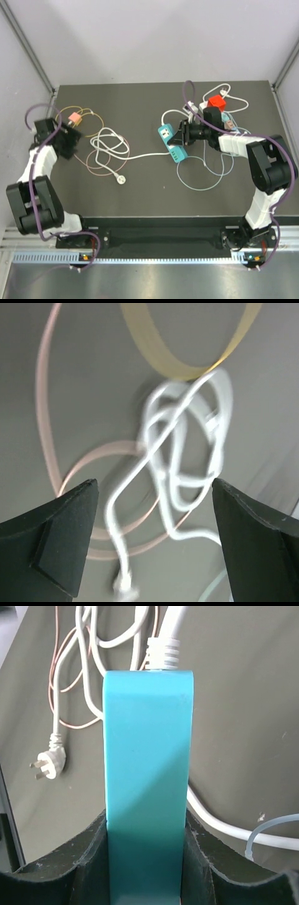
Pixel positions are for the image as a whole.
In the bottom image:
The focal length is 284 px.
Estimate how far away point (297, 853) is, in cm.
17.6
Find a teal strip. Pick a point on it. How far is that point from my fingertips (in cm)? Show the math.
Where the fingertips would meet: pixel (146, 813), depth ≈ 14.9 cm
Teal strip: pixel (147, 744), depth ≈ 9.8 cm
Forward = object depth - fingertip depth = 9.8 - 14.9 = -5.1 cm
Right of the fingertips ≈ 0.1 cm
Down from the fingertips ≈ -3.1 cm
Distance = √(forward² + right² + down²) = √((-5.1)² + 0.1² + (-3.1)²) = 6.0 cm
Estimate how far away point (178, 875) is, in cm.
11.3
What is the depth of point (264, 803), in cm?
19.3
